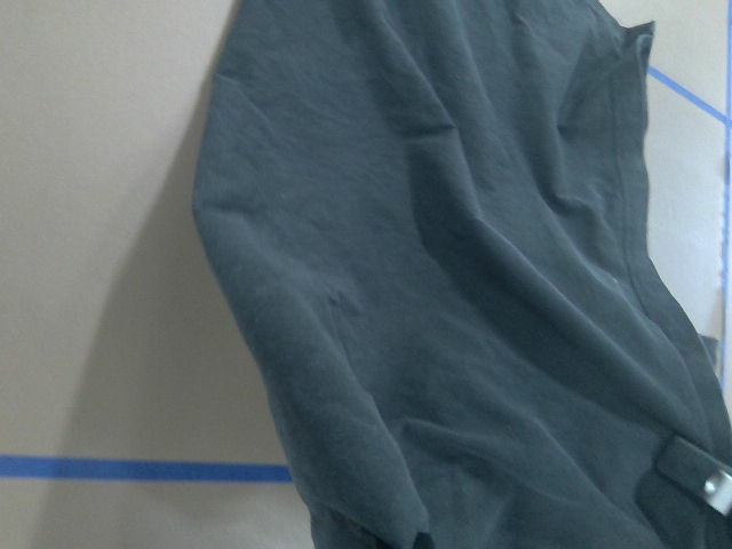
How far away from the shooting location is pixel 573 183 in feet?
1.403

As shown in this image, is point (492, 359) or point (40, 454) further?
point (492, 359)

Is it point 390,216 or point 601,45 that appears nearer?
point 390,216

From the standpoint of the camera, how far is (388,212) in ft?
1.082

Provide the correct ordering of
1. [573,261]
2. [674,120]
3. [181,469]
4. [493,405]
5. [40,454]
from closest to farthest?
[40,454], [181,469], [493,405], [573,261], [674,120]

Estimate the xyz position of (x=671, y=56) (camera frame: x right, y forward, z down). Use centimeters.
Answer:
(31.7, 54.9, -22.9)

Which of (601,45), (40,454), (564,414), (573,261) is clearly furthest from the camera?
(601,45)

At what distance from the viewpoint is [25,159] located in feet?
0.830

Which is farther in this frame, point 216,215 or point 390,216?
point 390,216

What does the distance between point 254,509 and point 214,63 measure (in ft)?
0.820

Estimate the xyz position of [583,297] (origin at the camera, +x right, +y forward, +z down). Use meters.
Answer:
(0.159, 0.388, 0.015)

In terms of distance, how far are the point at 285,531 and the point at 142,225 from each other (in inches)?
7.29

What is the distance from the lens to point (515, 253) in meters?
0.351

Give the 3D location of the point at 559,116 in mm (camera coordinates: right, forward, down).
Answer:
(158, 436, -132)

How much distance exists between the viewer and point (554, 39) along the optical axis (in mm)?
436

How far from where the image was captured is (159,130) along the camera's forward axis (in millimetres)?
284

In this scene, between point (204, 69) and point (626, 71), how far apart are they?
0.379 meters

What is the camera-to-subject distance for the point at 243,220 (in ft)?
0.929

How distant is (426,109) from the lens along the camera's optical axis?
1.147 ft

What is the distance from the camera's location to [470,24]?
0.390 metres

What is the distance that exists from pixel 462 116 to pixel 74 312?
270mm

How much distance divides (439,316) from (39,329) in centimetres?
21.6

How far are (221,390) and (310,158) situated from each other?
141 millimetres
